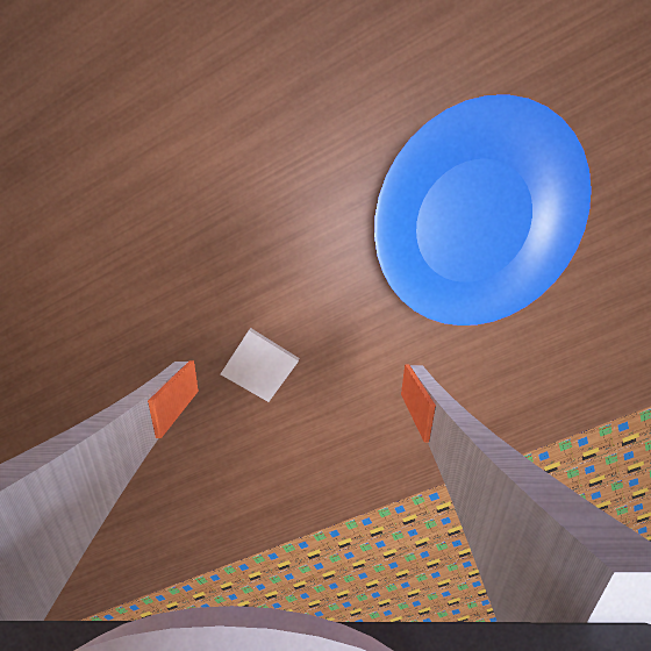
**Question:** How far away does the point at (38, 373) sit from the point where this was shot? Reply in plain English.
**Answer:** The image puts the point at (38, 373) at a depth of 10.6 inches.

**Question:** Would you say the plate located at (483, 209) lies more than 5 inches from where the camera is?
**Answer:** yes

**Question:** Of the point at (438, 281) and the point at (624, 392), which sits deeper in the scene? Reply in plain English.
**Answer:** Out of the point at (438, 281) and the point at (624, 392), the one further from the camera is the point at (624, 392).

**Question:** In this picture, how far from the camera is the tile located at (259, 365)? Reply in plain English.
**Answer:** From the viewpoint of this photo, the tile located at (259, 365) is 10.3 inches away.

**Question:** From where this photo was taken, how far away is the point at (194, 417)? Reply in plain English.
**Answer:** The estimated depth of the point at (194, 417) from the camera is 11.3 inches.

**Question:** Please identify which of the point at (129, 516) and the point at (193, 38) is nearest the camera. Reply in plain English.
**Answer:** Between the point at (129, 516) and the point at (193, 38), the one more in the foreground is the point at (193, 38).

**Question:** Where along the depth axis is the point at (242, 126), counting from the camera? Reply in plain English.
**Answer:** The camera sees the point at (242, 126) at a depth of 8.2 inches.

